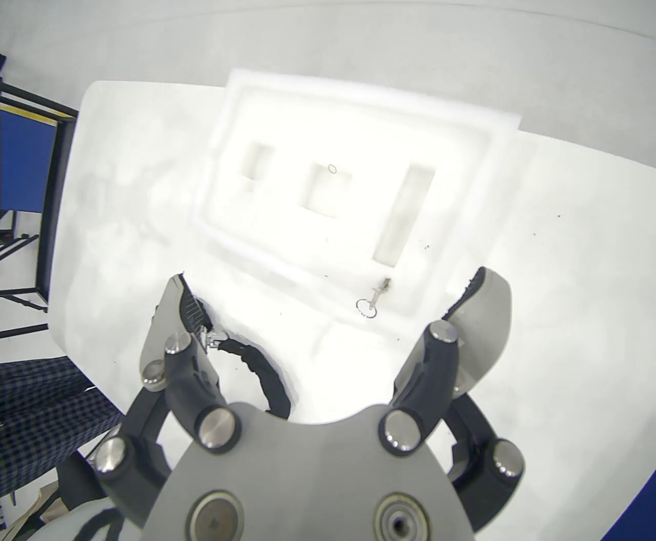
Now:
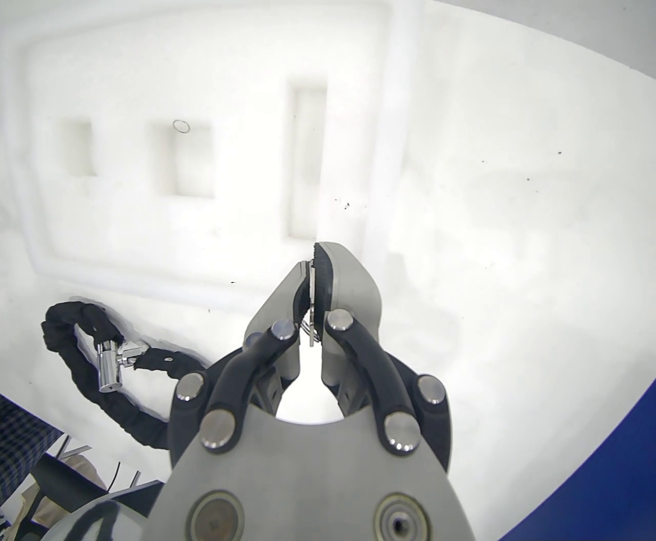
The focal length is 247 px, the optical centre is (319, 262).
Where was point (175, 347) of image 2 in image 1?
[247, 341]
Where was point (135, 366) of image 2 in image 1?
[219, 347]
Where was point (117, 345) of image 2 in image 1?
[207, 330]
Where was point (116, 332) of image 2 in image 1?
[208, 320]
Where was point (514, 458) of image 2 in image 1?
[541, 507]
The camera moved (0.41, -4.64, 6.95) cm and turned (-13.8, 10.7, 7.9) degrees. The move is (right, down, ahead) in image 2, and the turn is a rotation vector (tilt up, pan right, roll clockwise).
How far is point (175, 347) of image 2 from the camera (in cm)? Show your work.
In image 1: (247, 341)
Lens distortion: small
Corrected for the turn = (247, 341) rotated by (13.8, -10.7, -7.9) degrees = (207, 295)
Disparity in y = 295 - 347 = -52 px
Pixels from centre = 295 - 262 = 33 px
Depth = (focal length * move down - pixels from centre * move ahead) / disparity = (247 * (-4.64) - 33 * 6.95) / (-52) = (-1146.08 - 229.35) / (-52) = -1375.43 / (-52) = 26.5 cm
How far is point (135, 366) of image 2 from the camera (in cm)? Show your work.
In image 1: (219, 347)
Lens distortion: small
Corrected for the turn = (219, 347) rotated by (13.8, -10.7, -7.9) degrees = (178, 305)
Disparity in y = 305 - 366 = -61 px
Pixels from centre = 305 - 262 = 43 px
Depth = (focal length * move down - pixels from centre * move ahead) / disparity = (247 * (-4.64) - 43 * 6.95) / (-61) = (-1146.08 - 298.85) / (-61) = -1444.93 / (-61) = 23.7 cm
